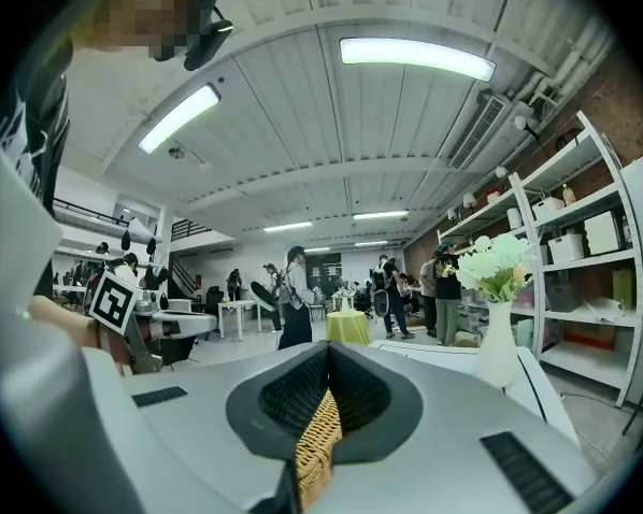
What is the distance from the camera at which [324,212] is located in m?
4.244

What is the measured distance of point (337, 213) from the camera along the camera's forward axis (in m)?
4.346

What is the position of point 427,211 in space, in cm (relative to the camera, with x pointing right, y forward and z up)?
(296.5, 397.5, 130.6)

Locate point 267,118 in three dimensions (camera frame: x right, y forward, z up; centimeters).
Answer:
(-66.3, 156.7, 165.7)

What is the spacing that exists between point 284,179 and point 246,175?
692 mm

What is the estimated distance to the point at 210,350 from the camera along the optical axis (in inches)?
94.57

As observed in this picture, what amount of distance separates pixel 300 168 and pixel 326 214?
6.292ft

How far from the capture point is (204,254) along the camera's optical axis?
16.749 feet

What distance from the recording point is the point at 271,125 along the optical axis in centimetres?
166.8

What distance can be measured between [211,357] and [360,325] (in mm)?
2429

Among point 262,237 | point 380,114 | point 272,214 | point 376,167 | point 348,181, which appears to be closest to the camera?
point 380,114

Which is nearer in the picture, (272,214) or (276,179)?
(276,179)

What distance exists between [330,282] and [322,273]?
426 mm

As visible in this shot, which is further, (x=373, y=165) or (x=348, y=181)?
(x=348, y=181)

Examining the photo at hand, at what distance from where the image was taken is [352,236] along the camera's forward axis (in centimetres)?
563.3

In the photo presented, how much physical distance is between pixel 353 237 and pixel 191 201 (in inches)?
190.37

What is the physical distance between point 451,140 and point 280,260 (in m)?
5.095

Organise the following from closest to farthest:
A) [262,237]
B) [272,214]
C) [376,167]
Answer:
1. [376,167]
2. [272,214]
3. [262,237]

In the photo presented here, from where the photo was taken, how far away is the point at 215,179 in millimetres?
2521

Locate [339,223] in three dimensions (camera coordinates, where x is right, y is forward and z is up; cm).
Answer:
(53.9, 487.3, 103.7)

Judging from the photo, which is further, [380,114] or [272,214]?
[272,214]

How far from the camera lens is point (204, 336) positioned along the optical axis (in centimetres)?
311.1

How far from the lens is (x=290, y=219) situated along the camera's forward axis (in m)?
4.586
